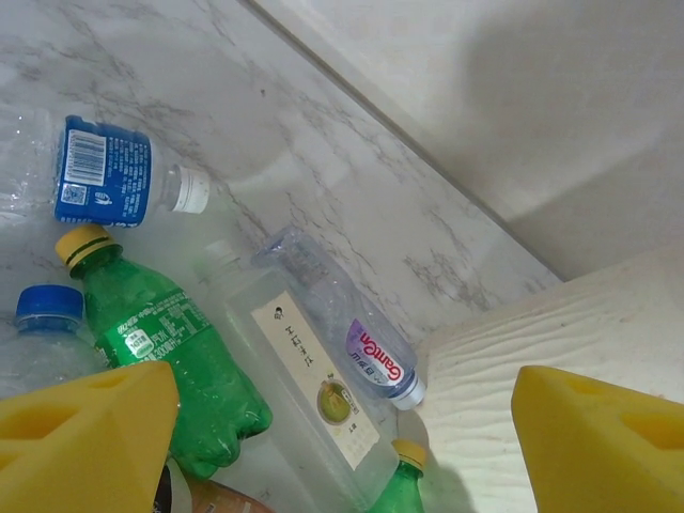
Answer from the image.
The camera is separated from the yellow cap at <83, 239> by 24.2 centimetres.
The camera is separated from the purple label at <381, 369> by 32.9 centimetres.
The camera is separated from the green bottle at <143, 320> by 22.3 centimetres.
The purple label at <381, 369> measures 2.5 centimetres across.
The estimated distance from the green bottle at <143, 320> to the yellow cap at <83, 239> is 6.5 centimetres.
